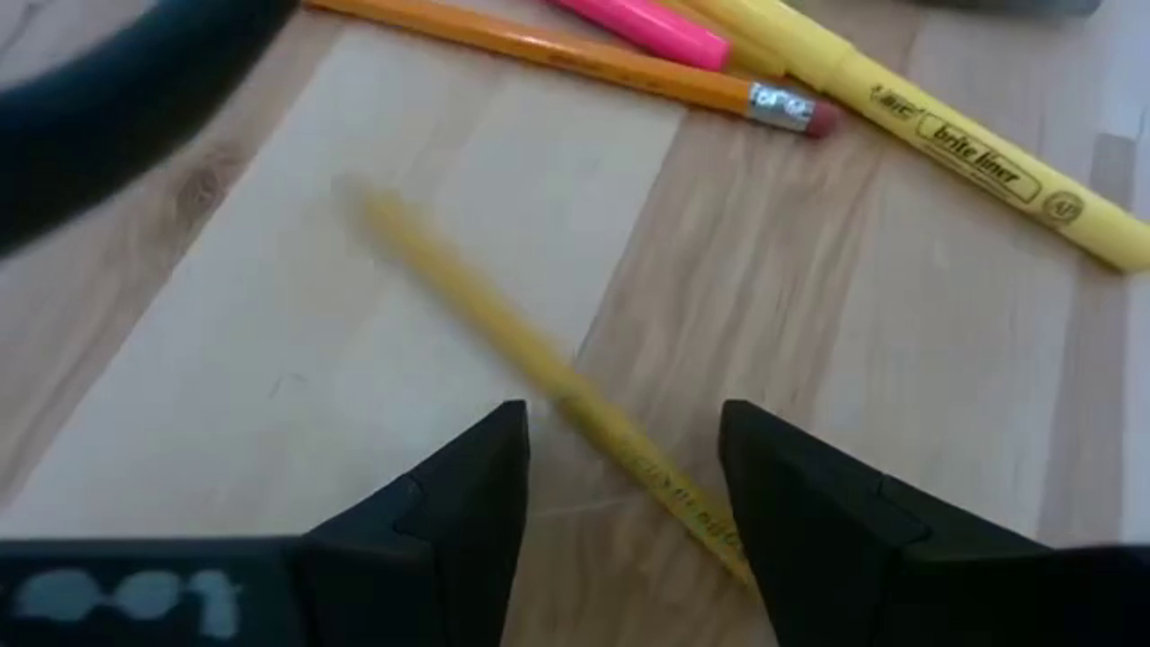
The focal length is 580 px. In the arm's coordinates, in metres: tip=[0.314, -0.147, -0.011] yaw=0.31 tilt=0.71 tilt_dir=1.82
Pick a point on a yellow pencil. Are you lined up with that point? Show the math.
Yellow pencil: pixel (541, 367)
Where the gripper would land, going straight down: (631, 433)
Error right in the image ≈ -0.018 m
Error up in the image ≈ 0.013 m
Image right, in the arm's axes = (cos(yaw), sin(yaw)) = (cos(0.31), sin(0.31)) = (0.952, 0.305)
Image up, in the arm's axes = (-sin(yaw), cos(yaw)) = (-0.305, 0.952)
Move = error right * image right + error up * image up = -0.018 * (0.952, 0.305) + 0.013 * (-0.305, 0.952) = (-0.021, 0.007) m
Goal = tip + move = (0.314, -0.147) + (-0.021, 0.007) = (0.293, -0.140) m
Distance to move = sqrt((-0.021)^2 + 0.007^2) = 0.022 m
Lined up (within 0.02 m)? 0.022 >= 0.02, so no
